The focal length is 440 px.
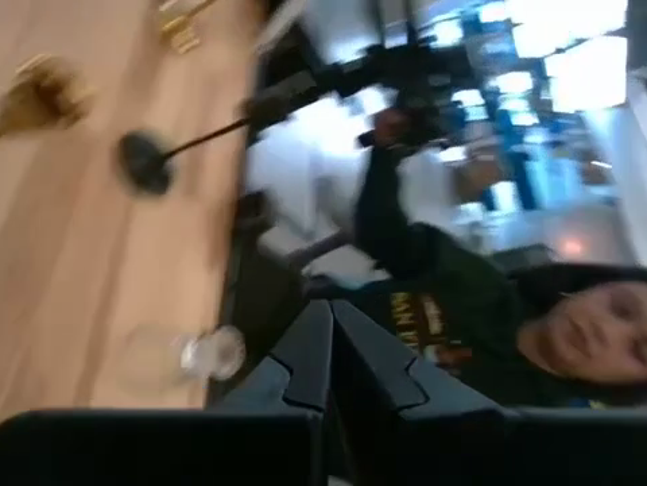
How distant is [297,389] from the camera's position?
63 mm

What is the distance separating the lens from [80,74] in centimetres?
36.1

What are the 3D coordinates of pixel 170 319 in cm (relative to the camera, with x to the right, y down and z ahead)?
(-14.5, 7.2, 40.3)

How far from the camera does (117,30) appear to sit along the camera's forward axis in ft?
1.33

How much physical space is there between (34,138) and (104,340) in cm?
16.7

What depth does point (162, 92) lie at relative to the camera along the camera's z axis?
1.455 feet

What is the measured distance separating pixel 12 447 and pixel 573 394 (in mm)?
670

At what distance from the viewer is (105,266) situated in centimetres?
35.4

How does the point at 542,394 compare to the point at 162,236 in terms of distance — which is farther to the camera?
the point at 542,394

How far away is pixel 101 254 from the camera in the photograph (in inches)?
13.86

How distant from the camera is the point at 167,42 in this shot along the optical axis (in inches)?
18.21

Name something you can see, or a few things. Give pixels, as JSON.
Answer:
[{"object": "person", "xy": [491, 311]}]

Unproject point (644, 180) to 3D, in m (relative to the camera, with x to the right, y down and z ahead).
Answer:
(2.134, -0.417, 3.055)

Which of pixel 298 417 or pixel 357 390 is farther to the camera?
pixel 357 390

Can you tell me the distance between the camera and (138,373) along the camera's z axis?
36.3 centimetres

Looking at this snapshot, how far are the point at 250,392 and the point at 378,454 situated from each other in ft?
0.08

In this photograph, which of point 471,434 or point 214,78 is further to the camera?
point 214,78

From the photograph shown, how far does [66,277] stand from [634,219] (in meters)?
3.46
